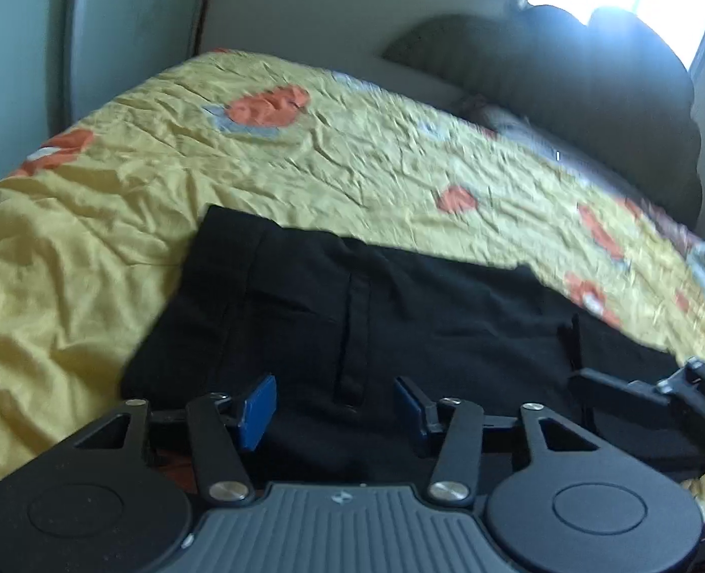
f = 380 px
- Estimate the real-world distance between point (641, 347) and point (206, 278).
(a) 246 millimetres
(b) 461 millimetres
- b
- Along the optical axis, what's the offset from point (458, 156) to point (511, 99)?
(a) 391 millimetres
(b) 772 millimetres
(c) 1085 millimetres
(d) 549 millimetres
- b
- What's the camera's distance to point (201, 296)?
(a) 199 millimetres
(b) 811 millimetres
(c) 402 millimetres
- a
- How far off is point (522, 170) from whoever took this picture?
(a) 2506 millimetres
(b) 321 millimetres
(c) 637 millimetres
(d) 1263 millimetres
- c
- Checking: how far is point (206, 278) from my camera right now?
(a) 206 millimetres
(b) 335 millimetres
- a
